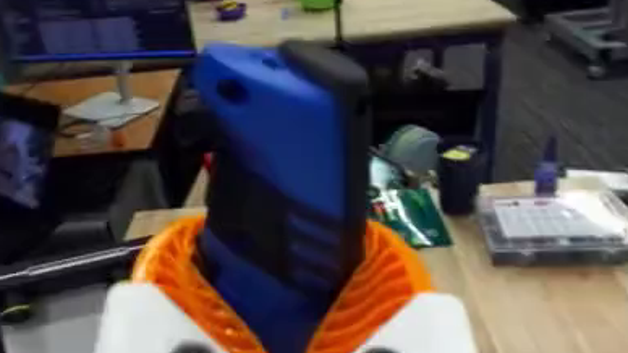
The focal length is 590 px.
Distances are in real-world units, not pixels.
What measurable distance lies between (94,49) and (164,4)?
0.791 ft

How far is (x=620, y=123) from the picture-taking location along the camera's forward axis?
329.9 centimetres

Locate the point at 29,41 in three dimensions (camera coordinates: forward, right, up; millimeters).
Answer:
(1568, -769, 367)

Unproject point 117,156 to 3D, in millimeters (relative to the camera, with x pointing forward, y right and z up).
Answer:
(1336, -453, 47)

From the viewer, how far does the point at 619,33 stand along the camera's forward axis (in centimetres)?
404.8

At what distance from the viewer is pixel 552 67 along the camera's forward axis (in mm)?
4217

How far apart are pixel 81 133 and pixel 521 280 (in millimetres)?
1083

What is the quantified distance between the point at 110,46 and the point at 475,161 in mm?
1021

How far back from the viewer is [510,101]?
3714 millimetres

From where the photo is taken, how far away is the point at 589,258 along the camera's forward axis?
2.802 feet

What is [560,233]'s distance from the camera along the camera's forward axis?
2.878ft

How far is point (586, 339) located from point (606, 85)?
3.53m

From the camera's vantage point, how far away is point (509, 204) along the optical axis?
37.86 inches

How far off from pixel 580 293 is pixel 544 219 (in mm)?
143

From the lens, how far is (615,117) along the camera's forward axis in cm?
337.0

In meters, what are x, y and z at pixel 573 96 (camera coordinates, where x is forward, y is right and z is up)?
(3.711, 1.549, 0.477)

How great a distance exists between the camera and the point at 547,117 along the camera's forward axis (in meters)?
3.42
